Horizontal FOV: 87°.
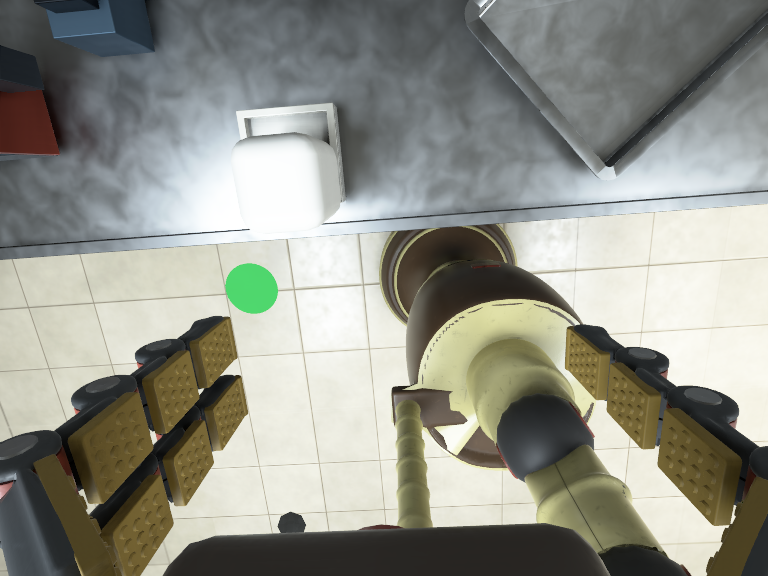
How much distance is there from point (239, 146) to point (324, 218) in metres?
0.140

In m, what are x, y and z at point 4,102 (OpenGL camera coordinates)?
(-0.615, 0.301, -0.658)

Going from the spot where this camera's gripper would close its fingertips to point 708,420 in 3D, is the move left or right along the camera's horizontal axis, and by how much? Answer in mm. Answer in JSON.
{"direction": "right", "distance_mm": 72}

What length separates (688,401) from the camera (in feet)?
0.343

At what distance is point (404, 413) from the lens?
734 millimetres

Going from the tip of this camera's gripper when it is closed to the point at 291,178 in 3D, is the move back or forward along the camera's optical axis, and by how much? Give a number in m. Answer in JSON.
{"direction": "forward", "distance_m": 0.355}

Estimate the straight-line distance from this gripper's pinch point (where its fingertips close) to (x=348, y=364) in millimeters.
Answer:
1728

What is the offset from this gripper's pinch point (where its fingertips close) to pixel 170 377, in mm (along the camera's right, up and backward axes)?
(-70, 1, 46)

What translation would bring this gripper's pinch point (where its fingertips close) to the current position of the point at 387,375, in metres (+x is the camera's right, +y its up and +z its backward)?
(0.010, -0.375, -1.701)

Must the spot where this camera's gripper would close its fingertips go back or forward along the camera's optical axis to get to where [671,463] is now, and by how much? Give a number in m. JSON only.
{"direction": "back", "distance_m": 0.064}

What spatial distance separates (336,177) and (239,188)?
0.621ft

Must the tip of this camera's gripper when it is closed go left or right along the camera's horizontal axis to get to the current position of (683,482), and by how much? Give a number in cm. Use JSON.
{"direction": "right", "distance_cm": 6.7}

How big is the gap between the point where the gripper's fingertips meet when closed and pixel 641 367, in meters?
0.084

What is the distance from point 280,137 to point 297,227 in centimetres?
11.6

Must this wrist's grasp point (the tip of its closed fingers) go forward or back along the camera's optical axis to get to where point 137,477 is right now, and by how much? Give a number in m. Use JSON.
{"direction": "back", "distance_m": 0.054}

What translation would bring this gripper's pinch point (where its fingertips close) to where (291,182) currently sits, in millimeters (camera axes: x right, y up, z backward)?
(-125, 163, -356)

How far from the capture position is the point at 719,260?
5.535 ft

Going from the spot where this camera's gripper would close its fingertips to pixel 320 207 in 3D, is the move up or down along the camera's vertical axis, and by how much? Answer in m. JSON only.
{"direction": "up", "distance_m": 0.135}

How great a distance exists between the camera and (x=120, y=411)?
100mm

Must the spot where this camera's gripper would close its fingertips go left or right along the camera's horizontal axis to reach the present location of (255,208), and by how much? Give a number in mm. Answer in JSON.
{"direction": "left", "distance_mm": 175}
